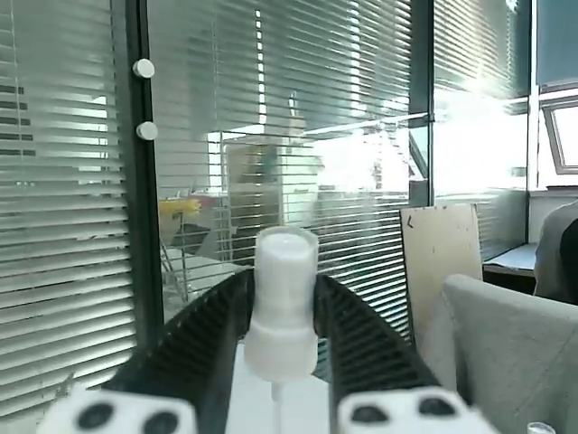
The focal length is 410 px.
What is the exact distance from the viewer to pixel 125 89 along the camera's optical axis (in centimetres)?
68.6

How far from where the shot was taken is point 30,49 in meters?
0.597

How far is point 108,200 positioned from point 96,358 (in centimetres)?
25.5

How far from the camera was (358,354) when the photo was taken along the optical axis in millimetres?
92

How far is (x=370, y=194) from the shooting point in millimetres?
1197

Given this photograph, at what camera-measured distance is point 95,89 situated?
65.8 centimetres

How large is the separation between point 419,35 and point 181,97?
0.945m

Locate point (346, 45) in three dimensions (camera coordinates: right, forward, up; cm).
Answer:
(17.1, 112.6, 45.2)

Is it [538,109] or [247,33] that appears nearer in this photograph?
[247,33]

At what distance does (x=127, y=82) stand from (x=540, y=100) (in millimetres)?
2060

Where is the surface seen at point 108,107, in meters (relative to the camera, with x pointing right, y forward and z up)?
(-0.285, 0.670, 0.169)

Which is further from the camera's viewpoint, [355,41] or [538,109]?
[538,109]

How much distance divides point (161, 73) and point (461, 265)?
0.766m

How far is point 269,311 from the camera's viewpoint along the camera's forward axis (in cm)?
12.8

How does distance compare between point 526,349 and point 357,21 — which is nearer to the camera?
point 526,349

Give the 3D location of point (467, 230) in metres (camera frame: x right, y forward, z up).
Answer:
(0.453, 1.016, -0.047)

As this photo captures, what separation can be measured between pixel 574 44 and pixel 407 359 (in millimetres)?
2421

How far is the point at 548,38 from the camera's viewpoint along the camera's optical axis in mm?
2008

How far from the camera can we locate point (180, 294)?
78.5 centimetres

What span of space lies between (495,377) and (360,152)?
29.74 inches

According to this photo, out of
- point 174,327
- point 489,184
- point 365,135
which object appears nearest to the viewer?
point 174,327

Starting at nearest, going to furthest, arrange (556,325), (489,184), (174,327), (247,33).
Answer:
(174,327) < (556,325) < (247,33) < (489,184)

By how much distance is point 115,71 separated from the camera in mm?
677
